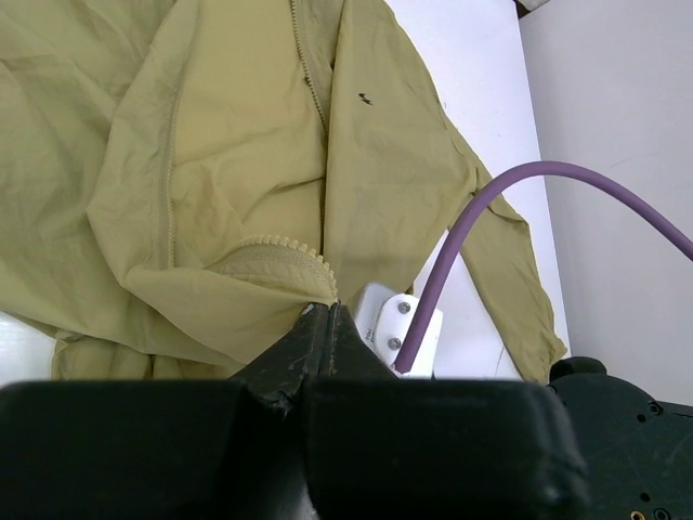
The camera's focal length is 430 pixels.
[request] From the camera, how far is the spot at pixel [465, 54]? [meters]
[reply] 0.646 m
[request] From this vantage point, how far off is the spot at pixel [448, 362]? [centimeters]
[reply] 48.0 cm
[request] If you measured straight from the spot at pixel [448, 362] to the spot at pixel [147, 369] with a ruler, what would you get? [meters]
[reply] 0.328 m
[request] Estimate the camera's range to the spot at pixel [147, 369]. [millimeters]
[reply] 258 mm
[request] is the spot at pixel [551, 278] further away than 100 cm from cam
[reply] nope
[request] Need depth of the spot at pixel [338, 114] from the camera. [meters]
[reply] 0.407 m
